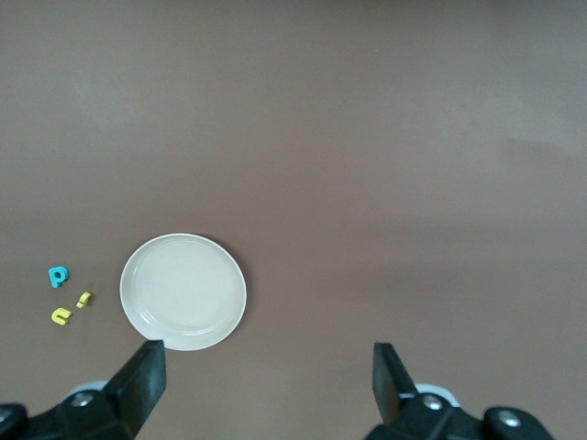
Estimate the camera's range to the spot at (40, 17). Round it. 20 inches
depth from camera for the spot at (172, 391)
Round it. 24 inches
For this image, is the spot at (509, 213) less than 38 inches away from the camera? yep
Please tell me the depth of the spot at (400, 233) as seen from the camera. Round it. 23 inches
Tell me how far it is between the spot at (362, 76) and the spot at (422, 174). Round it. 7 inches
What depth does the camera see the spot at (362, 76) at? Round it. 21 inches
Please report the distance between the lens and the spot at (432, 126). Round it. 22 inches
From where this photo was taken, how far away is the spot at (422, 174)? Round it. 22 inches
